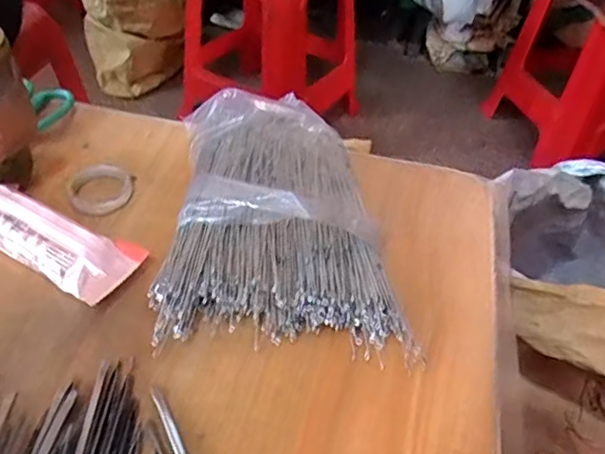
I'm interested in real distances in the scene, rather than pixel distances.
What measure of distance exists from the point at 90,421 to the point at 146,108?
153.8cm

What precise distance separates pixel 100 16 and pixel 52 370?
1.491m

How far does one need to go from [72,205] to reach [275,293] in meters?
0.174

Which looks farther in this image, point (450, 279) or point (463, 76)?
point (463, 76)

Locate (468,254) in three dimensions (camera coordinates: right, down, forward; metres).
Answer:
(0.120, 0.020, 0.409)

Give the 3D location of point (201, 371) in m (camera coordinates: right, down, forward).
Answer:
(-0.058, 0.083, 0.328)

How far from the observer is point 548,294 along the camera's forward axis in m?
0.460

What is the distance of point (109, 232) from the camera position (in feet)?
1.322

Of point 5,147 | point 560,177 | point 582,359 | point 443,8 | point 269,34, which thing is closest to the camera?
point 5,147

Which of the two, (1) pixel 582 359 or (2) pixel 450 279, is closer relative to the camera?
(2) pixel 450 279

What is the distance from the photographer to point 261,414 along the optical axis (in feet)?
1.014

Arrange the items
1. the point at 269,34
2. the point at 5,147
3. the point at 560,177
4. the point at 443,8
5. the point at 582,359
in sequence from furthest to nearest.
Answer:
1. the point at 443,8
2. the point at 269,34
3. the point at 560,177
4. the point at 582,359
5. the point at 5,147

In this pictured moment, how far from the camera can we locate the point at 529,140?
5.118 feet

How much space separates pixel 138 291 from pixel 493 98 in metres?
1.532

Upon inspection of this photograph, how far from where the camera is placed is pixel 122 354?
0.328m

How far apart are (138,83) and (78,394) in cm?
152.2

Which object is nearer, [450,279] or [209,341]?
[209,341]

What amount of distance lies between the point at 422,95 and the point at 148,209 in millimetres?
1507

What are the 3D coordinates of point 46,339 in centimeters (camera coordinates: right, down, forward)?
(-15.1, 6.6, 33.4)

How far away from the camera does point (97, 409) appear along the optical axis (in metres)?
0.301

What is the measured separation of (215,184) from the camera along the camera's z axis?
391 mm

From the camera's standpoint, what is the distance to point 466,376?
337 millimetres

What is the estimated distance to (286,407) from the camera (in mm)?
312
